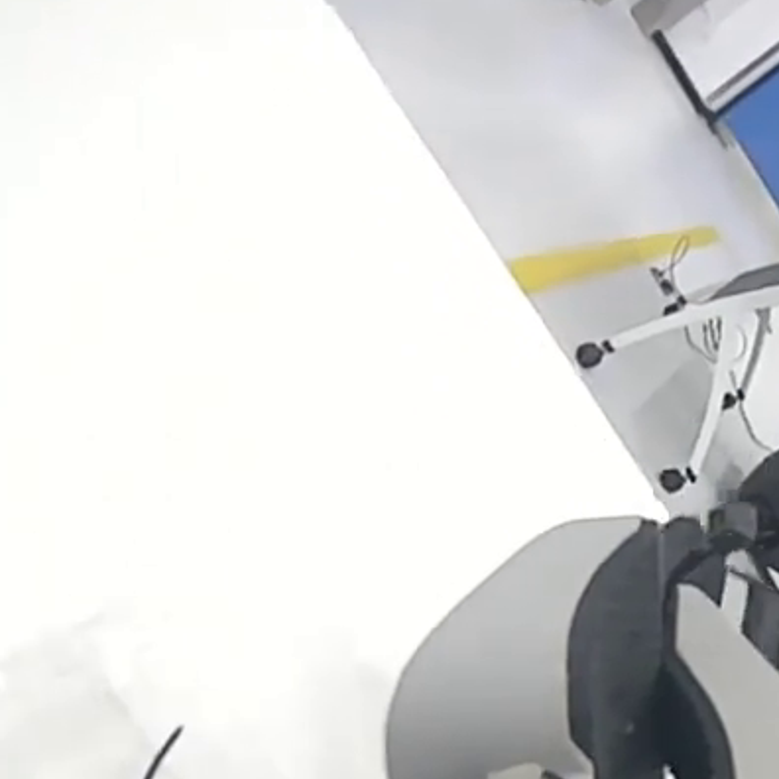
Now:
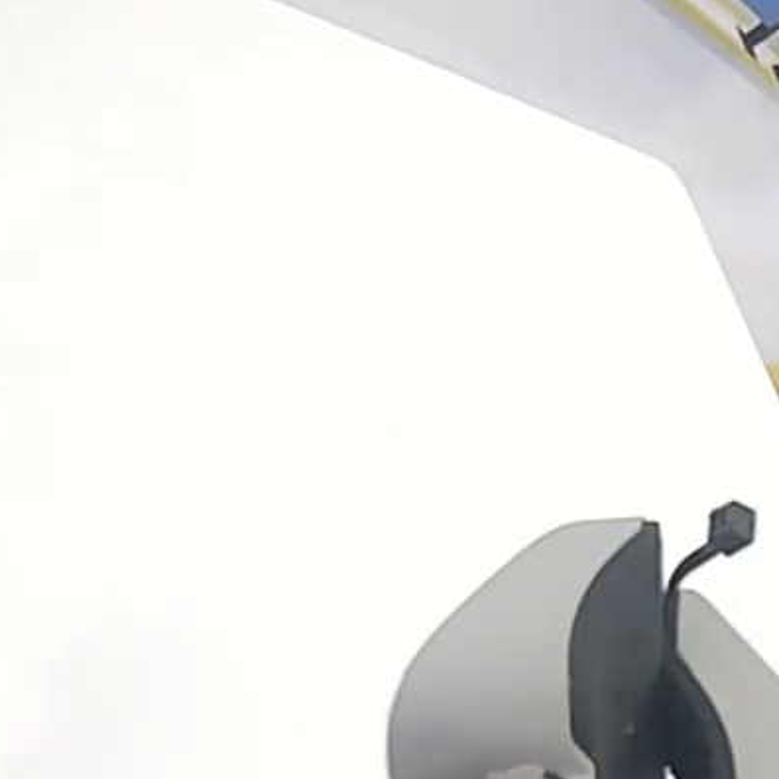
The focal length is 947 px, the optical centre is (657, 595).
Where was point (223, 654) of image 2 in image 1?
out of view
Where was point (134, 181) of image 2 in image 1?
out of view
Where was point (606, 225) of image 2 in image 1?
[224, 49]
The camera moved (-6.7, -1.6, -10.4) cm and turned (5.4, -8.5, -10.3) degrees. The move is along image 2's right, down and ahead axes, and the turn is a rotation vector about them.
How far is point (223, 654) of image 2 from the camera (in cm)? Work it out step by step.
Match in image 1: out of view, so can't triangulate
Depth by eye ≈ 28.0 cm
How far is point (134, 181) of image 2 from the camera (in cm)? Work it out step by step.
Match in image 1: out of view, so can't triangulate
Depth by eye ≈ 30.9 cm
